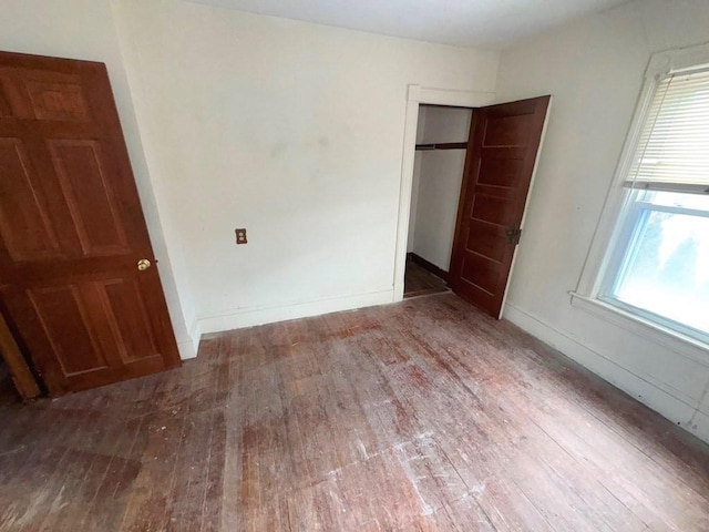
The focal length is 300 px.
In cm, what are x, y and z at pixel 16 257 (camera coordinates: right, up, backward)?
(-184, 5, -160)

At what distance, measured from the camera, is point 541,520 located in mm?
1312

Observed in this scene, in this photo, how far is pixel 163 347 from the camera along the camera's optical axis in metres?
2.10

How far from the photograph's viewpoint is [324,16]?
2.01 metres

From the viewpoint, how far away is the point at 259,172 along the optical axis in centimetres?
233

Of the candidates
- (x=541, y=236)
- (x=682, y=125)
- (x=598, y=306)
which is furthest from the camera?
(x=541, y=236)

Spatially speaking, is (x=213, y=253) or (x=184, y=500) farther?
(x=213, y=253)

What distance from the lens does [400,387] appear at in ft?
6.76

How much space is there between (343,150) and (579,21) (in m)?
1.85

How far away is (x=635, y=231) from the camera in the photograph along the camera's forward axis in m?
1.95

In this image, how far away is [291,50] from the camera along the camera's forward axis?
213 cm

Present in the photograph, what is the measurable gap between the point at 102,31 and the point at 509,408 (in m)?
3.15

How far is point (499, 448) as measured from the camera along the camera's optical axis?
5.37 feet

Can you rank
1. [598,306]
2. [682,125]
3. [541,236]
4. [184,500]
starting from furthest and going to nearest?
[541,236] > [598,306] > [682,125] > [184,500]

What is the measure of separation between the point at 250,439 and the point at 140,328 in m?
1.08

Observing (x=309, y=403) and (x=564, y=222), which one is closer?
(x=309, y=403)

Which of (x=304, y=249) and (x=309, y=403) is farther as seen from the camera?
(x=304, y=249)

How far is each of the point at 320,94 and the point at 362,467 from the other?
2505 millimetres

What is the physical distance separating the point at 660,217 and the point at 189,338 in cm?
331

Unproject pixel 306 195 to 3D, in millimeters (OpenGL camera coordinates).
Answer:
(-410, 599, -2512)

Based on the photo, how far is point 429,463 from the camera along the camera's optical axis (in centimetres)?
154

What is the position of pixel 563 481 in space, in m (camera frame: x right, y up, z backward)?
(1.04, -1.07, -1.47)

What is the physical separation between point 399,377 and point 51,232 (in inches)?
90.3
